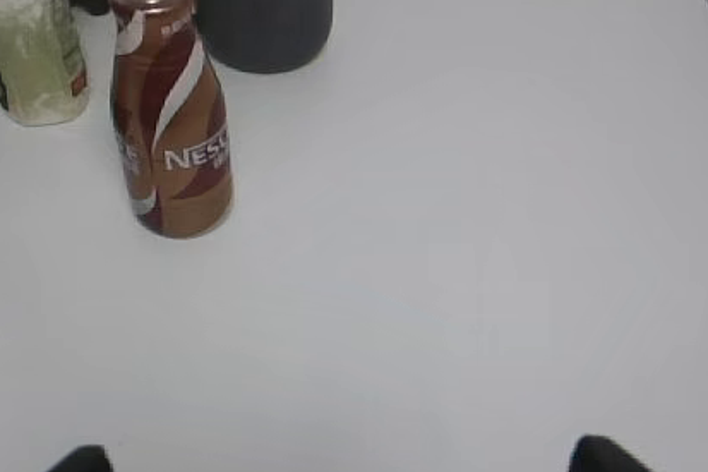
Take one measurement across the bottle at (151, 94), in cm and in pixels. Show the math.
True span ≈ 5.0 cm
Endpoints: (112, 98), (220, 88)
Span in the image = √((220 − 112)² + (98 − 88)²) = 108 px
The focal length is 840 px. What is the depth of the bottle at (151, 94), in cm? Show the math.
Depth = focal length × true span ÷ span in the image = 840 × 5.0 ÷ 108 = 38.9 cm
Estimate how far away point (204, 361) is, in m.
0.412
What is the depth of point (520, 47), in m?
0.575
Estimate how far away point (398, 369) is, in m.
0.414
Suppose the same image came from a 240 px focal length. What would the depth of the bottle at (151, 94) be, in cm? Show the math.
Depth = focal length × true span ÷ span in the image = 240 × 5.0 ÷ 108 = 11.1 cm
